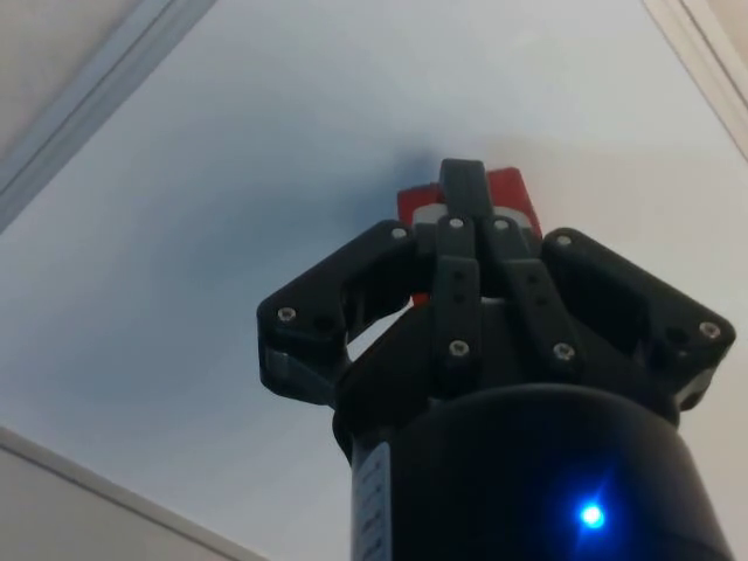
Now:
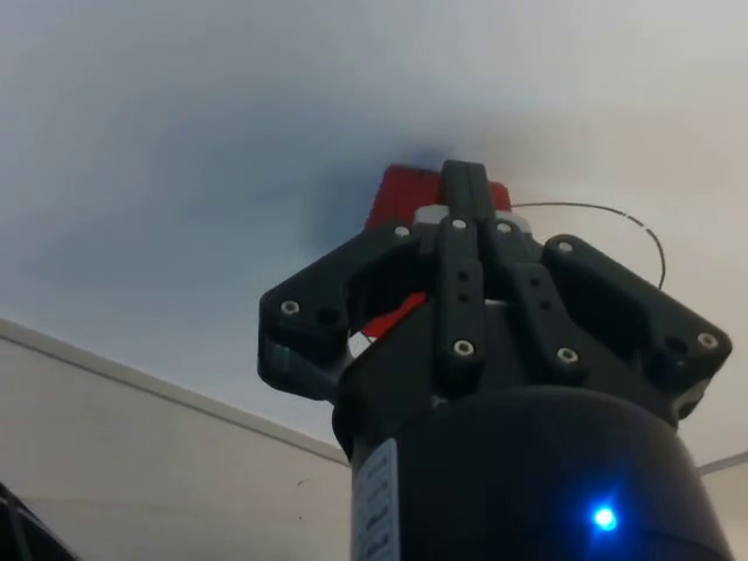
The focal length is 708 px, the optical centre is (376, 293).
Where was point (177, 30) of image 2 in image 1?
[292, 237]
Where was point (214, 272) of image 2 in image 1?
[280, 426]
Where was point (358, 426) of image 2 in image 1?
on the gripper
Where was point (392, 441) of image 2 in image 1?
moved
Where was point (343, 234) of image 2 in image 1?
hidden
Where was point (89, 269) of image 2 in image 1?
[174, 420]
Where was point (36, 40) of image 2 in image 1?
[185, 240]
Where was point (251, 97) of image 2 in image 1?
hidden
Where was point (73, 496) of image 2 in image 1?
out of view
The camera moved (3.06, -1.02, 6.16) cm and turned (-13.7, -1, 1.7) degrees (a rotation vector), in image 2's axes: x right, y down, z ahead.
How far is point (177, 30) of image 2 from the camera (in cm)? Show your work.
Match in image 1: (292, 237)
Lens distortion: small
Corrected for the turn = (292, 237) rotated by (13.7, 1, -1.7) degrees = (296, 63)
Shift in x = 296 − 177 = 119 px
Pixels from centre = 296 − 376 = -80 px
Depth = (focal length × move right − pixels from centre × move ahead) / shift = (708 × 3.06 − (-80) × 6.16) / 119 = (2166.48 − (-492.8)) / 119 = 2659.28 / 119 = 22.3 cm
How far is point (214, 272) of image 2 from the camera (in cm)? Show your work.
Match in image 1: (280, 426)
Lens distortion: small
Corrected for the turn = (280, 426) rotated by (13.7, 1, -1.7) degrees = (295, 258)
Shift in x = 295 − 214 = 81 px
Pixels from centre = 295 − 376 = -81 px
Depth = (focal length × move right − pixels from centre × move ahead) / shift = (708 × 3.06 − (-81) × 6.16) / 81 = (2166.48 − (-498.96)) / 81 = 2665.44 / 81 = 32.9 cm
